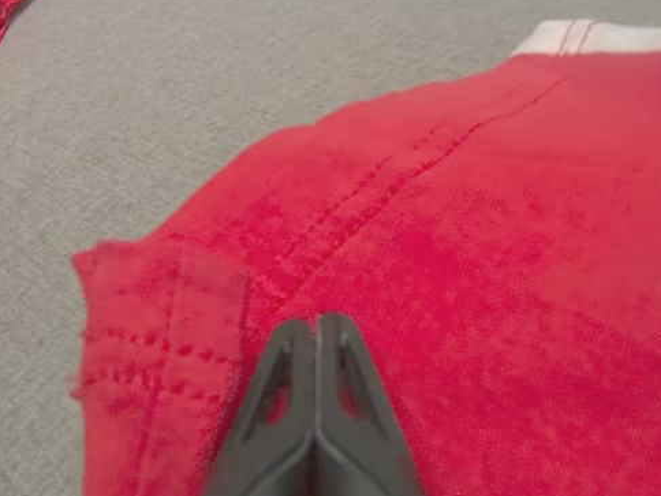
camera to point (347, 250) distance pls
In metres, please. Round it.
0.11

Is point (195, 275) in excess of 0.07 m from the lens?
yes

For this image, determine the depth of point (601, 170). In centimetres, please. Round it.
11

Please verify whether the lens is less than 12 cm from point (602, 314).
yes

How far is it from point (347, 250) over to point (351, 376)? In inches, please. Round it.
1

